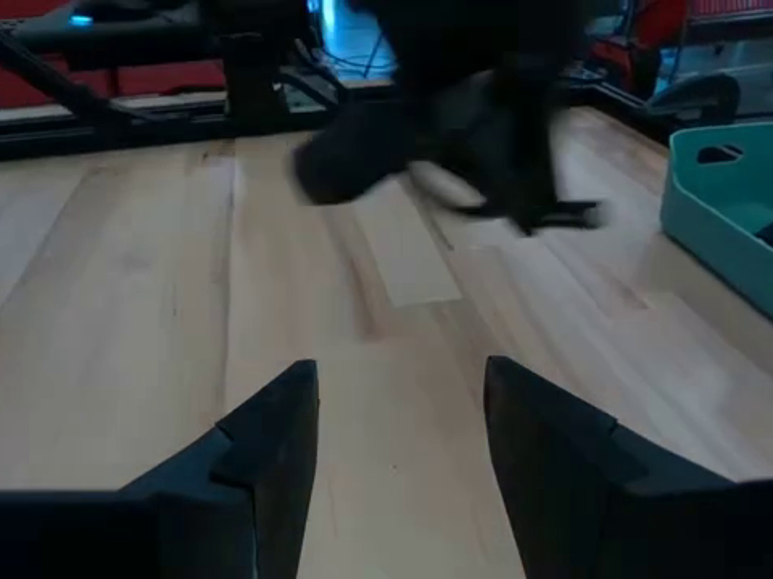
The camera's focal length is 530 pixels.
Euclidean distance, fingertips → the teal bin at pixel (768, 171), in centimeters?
approx 37.5 cm
